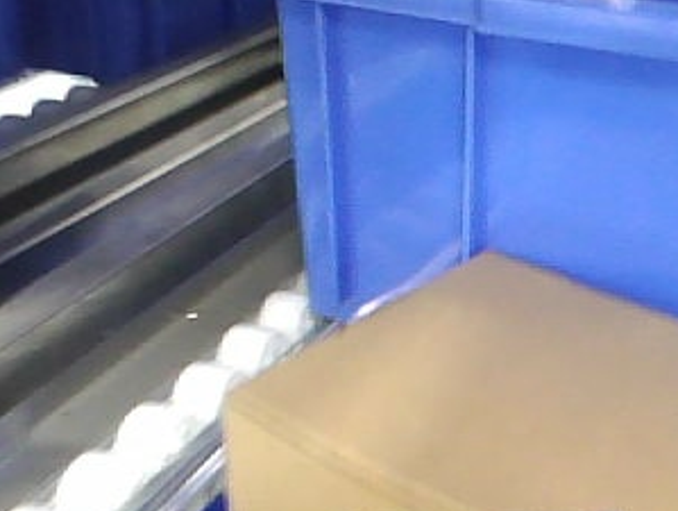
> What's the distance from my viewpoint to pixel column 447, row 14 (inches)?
16.4 inches
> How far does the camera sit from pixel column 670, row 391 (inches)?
14.6 inches
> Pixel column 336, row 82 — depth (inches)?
18.5 inches
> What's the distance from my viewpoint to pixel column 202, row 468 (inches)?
17.6 inches
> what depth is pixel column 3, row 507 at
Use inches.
16.8 inches
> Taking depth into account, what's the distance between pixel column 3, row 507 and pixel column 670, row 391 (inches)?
9.7 inches
